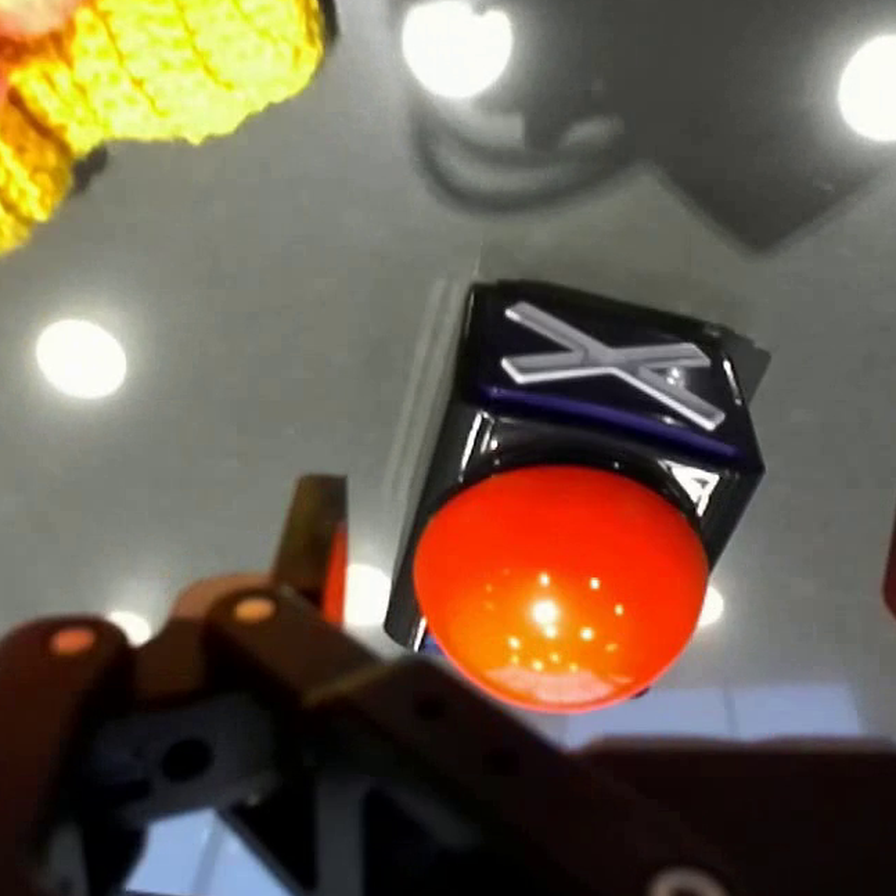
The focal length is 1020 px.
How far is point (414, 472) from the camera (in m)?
0.403
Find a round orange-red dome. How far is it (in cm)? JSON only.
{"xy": [562, 558], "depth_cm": 27.7}
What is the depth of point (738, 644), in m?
0.438
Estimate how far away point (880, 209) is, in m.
0.325
